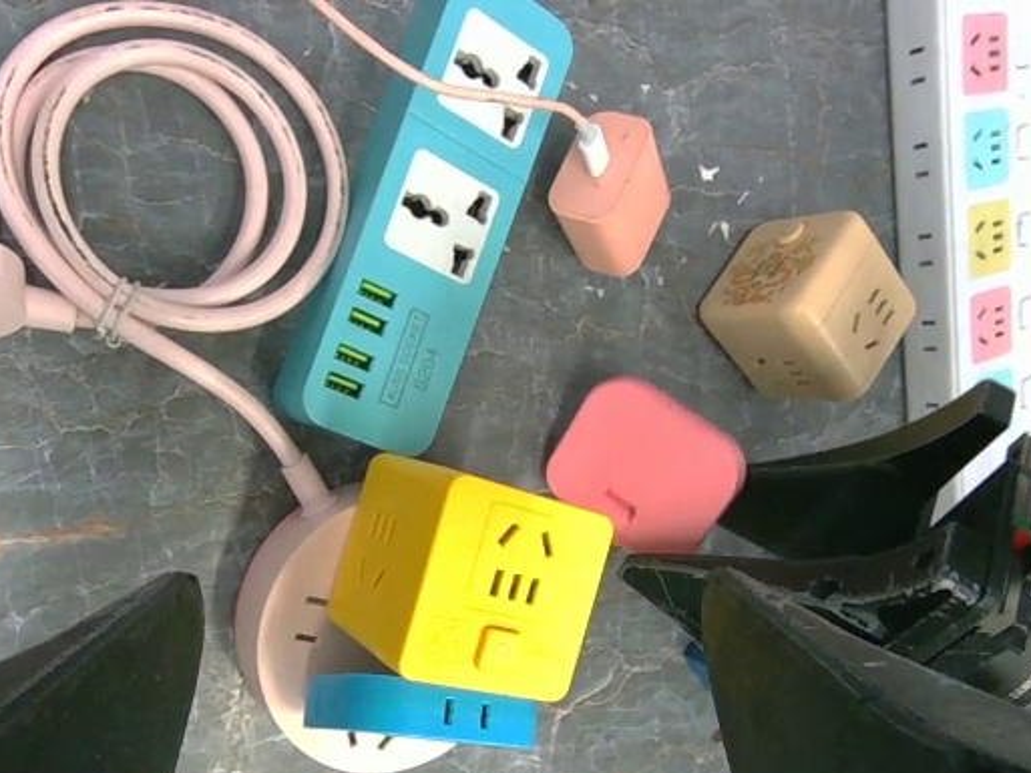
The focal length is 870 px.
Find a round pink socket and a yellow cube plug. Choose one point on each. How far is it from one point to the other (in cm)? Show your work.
Round pink socket: at (644, 462), depth ≈ 32.6 cm
Yellow cube plug: at (473, 563), depth ≈ 24.2 cm
Gap in the image plane ≈ 7.2 cm
Depth gap = 32.6 - 24.2 = 8.4 cm
Straight-line distance = √(gap in the image plane² + depth gap²) = √(7.2² + 8.4²) = 11.1 cm
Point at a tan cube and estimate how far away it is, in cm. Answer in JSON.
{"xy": [810, 300], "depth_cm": 33.0}
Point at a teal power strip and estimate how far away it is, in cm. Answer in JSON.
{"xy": [443, 169], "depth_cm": 28.2}
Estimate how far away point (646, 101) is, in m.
0.350
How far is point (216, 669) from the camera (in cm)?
30.2
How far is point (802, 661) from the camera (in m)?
0.106
